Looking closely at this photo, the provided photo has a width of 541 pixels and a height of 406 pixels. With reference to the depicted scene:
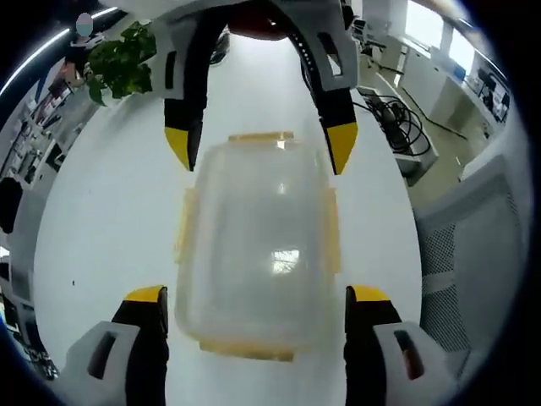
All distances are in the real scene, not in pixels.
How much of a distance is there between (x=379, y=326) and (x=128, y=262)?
29.8cm

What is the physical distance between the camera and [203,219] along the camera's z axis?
0.21 meters

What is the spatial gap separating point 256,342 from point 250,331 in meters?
0.01

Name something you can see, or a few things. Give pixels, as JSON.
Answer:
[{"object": "potted plant", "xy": [121, 63]}, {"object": "white bench", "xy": [101, 220]}]

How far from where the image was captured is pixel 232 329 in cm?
15.5

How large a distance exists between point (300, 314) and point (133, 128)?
1.816ft

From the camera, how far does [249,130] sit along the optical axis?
0.884ft

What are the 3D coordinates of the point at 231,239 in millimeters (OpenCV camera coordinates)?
(-40, 40, 198)

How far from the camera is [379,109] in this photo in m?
0.40

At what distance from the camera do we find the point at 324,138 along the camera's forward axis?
24.5cm

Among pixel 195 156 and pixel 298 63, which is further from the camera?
pixel 298 63

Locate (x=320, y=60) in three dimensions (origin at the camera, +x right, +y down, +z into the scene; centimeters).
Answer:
(2.8, -7.5, 6.7)

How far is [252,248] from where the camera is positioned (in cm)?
19.1

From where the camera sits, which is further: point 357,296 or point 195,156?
point 195,156

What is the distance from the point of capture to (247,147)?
254mm

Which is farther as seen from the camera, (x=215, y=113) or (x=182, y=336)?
(x=215, y=113)

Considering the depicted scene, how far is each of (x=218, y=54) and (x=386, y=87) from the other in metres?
0.59

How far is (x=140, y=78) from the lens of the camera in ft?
1.00
